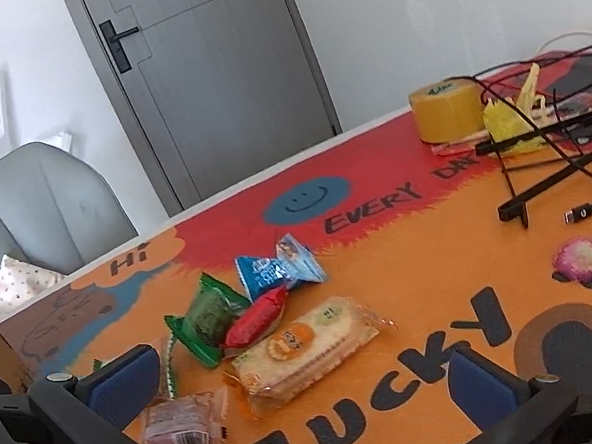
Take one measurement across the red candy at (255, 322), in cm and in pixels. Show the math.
Actual span ≈ 6.0 cm
Endpoints: (226, 352), (288, 290)
Span in pixels = √((288 − 226)² + (352 − 290)²) = 88 px
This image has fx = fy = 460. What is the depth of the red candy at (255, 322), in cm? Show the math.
Distance from the camera = focal length × actual span ÷ span in pixels = 460 × 6.0 ÷ 88 = 31.4 cm
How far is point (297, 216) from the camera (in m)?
0.446
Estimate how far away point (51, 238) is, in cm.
89.6
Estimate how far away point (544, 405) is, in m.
0.075
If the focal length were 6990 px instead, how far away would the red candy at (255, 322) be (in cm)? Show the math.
Distance from the camera = focal length × actual span ÷ span in pixels = 6990 × 6.0 ÷ 88 = 476.6 cm
